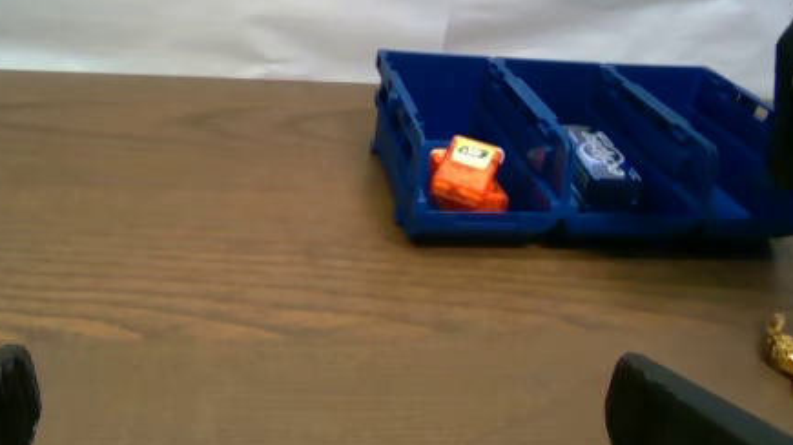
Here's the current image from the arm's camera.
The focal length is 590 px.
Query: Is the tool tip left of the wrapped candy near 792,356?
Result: Yes
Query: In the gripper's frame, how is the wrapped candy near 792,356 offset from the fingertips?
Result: Right 25.4 cm, down 16.2 cm and forward 18.9 cm
